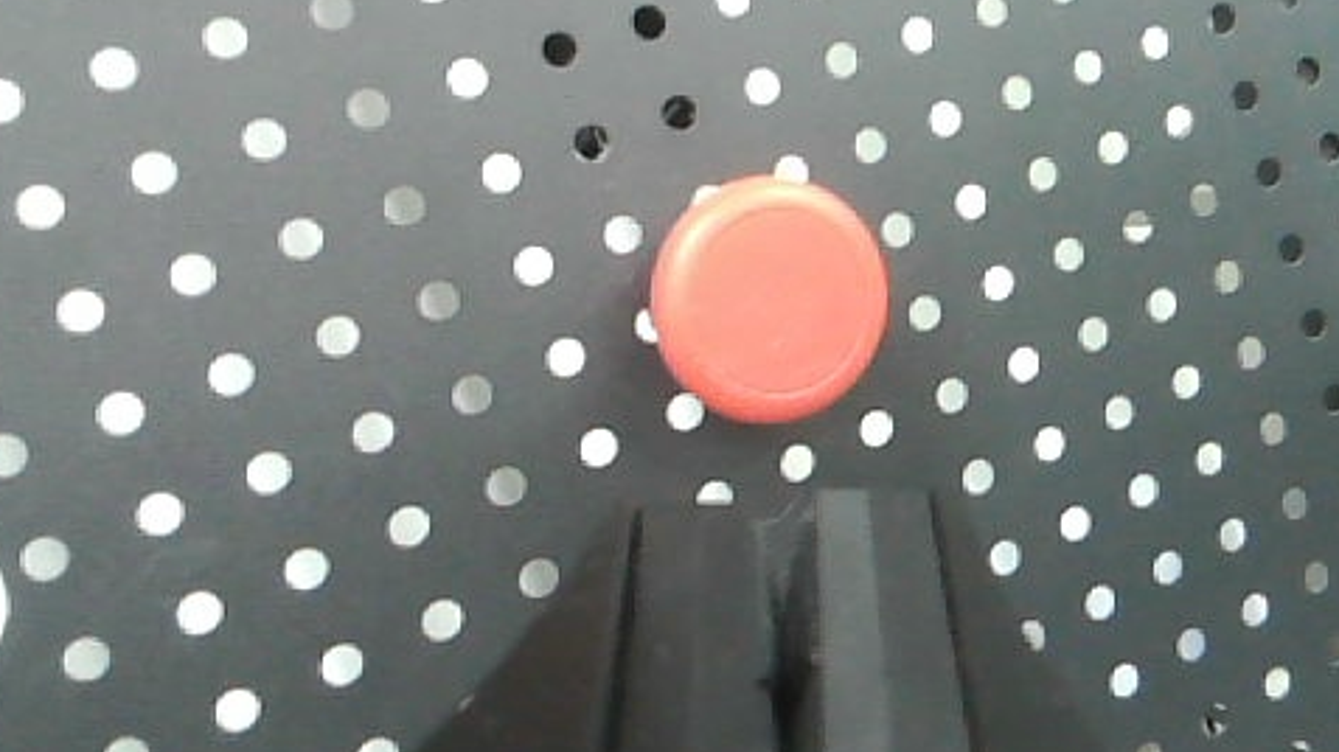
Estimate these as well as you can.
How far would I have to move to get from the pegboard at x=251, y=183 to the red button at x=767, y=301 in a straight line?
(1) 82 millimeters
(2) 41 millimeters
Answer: 1
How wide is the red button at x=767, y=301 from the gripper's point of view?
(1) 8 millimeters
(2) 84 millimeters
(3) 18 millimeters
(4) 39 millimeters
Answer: 4
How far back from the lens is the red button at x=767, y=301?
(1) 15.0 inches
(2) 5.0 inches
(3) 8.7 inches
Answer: 3
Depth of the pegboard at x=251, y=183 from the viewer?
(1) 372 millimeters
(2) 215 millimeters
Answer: 2
